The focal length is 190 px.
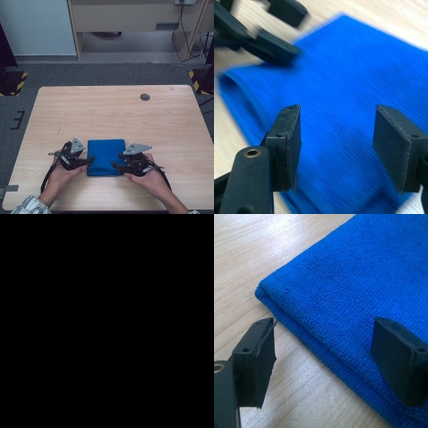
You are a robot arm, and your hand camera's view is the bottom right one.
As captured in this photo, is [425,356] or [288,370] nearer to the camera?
[425,356]

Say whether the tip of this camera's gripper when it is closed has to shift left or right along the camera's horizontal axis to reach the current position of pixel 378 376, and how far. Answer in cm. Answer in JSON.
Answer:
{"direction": "right", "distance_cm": 2.7}

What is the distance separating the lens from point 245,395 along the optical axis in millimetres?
67

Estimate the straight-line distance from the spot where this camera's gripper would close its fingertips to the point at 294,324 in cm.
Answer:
1.9

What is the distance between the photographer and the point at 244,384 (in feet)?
0.218

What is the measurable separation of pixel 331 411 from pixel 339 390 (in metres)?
0.012

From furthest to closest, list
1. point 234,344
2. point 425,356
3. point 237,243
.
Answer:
point 237,243 > point 234,344 > point 425,356

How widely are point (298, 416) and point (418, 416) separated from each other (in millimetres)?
58

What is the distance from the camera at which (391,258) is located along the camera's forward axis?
136 mm

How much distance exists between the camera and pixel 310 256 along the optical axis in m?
0.118

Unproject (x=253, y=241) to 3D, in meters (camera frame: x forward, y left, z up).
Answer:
(0.175, 0.063, 0.074)

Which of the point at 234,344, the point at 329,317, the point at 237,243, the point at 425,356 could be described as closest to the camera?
the point at 425,356

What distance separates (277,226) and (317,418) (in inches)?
6.78

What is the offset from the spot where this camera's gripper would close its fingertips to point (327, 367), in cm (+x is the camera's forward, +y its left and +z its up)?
(0.5, -0.5, -2.1)

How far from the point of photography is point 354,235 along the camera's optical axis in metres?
0.133

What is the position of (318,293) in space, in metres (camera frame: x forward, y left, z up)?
(0.106, 0.001, 0.015)

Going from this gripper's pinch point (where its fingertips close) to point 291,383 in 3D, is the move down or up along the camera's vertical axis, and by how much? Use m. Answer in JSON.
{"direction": "down", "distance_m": 0.029}

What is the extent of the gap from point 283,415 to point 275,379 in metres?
0.021

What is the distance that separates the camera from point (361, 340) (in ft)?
0.325

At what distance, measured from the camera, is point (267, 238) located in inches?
6.96

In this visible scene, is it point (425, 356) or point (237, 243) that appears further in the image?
point (237, 243)

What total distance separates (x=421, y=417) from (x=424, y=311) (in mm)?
57

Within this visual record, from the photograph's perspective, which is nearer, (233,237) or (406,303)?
(406,303)

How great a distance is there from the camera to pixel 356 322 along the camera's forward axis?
0.104m

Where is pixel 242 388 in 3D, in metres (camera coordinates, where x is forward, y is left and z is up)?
(0.067, 0.028, -0.024)

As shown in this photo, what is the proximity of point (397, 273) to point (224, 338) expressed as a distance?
4.81 inches

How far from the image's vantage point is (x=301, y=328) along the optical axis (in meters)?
0.120
